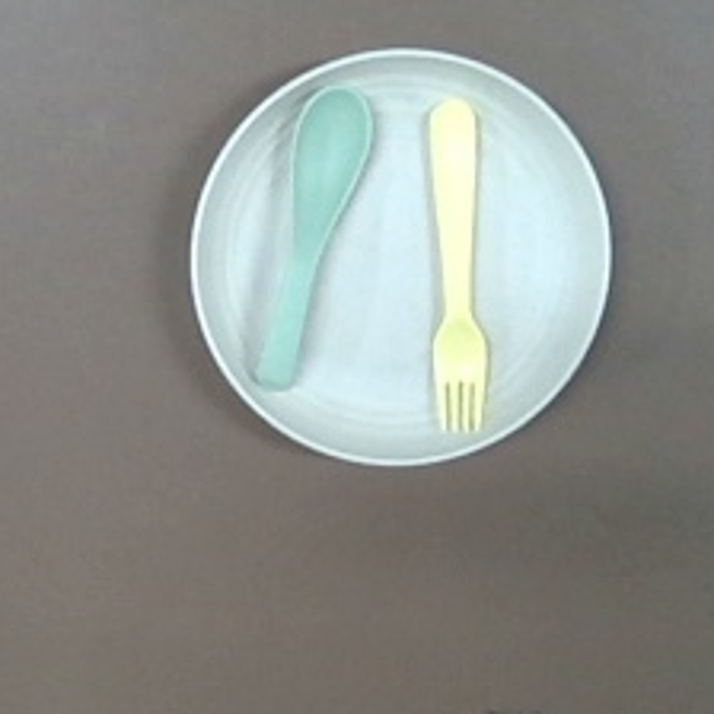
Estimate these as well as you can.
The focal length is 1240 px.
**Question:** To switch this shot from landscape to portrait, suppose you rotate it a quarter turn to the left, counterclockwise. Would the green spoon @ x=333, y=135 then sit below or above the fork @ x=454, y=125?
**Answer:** Below

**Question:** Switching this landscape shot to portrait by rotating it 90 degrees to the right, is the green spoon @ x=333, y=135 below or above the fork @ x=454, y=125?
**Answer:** Above

